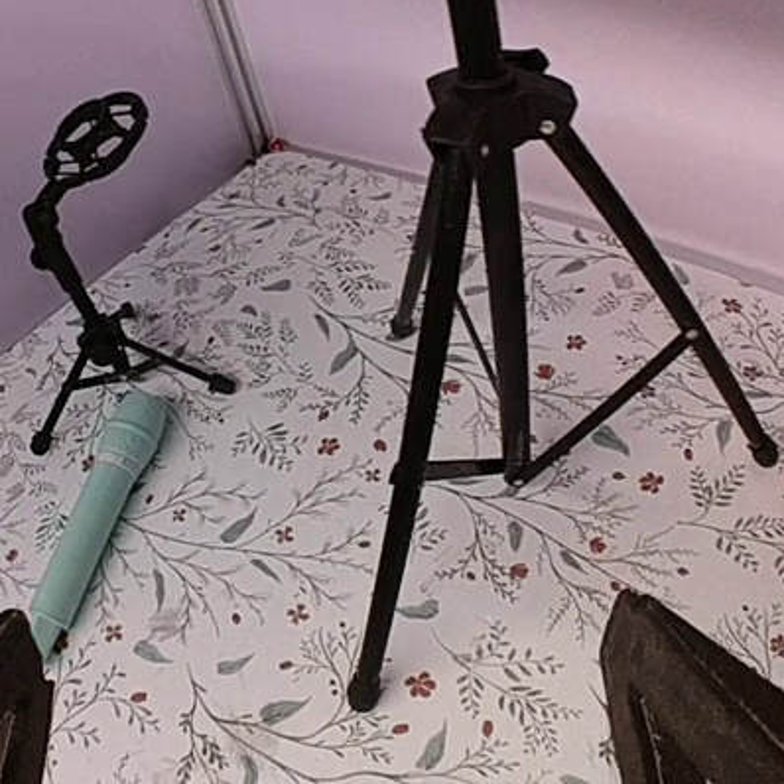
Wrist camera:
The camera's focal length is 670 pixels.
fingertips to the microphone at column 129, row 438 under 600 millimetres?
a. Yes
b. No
a
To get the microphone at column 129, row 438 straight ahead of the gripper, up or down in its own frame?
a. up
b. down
b
